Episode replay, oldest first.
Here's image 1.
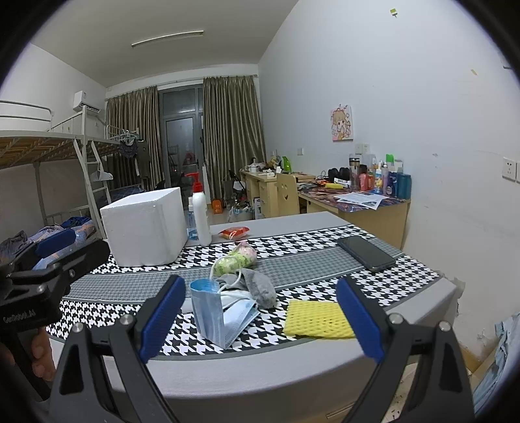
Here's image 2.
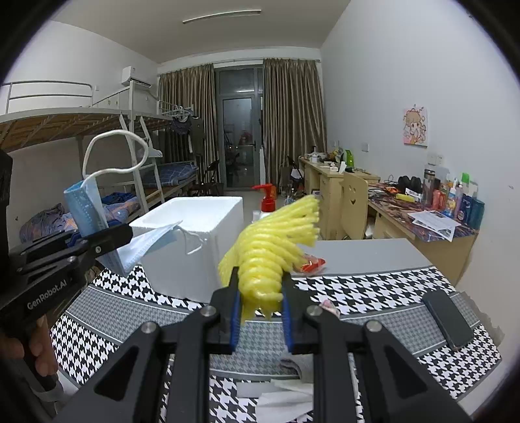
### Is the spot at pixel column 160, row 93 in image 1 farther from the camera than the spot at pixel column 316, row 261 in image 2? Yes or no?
yes

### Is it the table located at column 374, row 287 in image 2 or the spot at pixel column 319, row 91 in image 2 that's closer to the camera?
the table located at column 374, row 287 in image 2

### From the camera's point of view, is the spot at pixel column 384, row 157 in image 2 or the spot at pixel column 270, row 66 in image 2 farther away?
the spot at pixel column 270, row 66 in image 2

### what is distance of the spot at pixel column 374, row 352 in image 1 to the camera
0.060 meters

